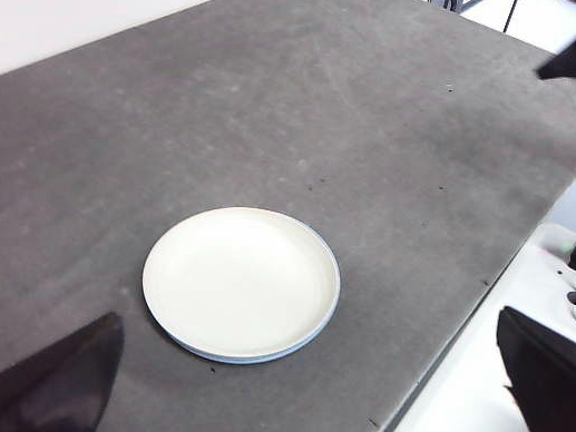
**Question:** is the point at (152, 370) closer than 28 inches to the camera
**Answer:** Yep.

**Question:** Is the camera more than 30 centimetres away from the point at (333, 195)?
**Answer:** Yep.

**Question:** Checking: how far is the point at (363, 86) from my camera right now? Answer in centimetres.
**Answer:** 86.1 centimetres.

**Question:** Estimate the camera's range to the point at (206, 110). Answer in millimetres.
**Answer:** 787 millimetres.

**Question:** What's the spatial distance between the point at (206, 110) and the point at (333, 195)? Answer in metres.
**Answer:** 0.258 metres.

